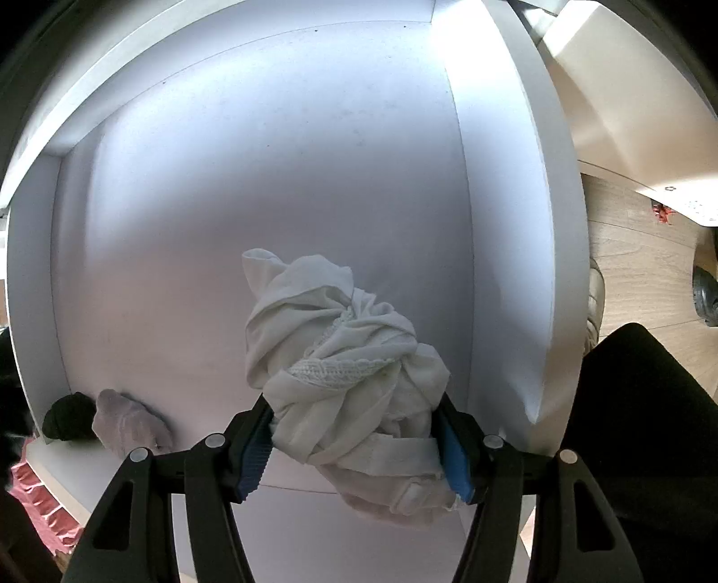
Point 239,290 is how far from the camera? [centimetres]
16.5 centimetres.
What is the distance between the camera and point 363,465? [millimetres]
85 millimetres.
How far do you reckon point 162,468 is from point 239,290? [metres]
0.121 metres.
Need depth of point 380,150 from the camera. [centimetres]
14.4 centimetres.
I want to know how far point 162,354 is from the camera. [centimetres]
18.0 centimetres.
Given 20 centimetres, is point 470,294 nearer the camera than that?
Yes.
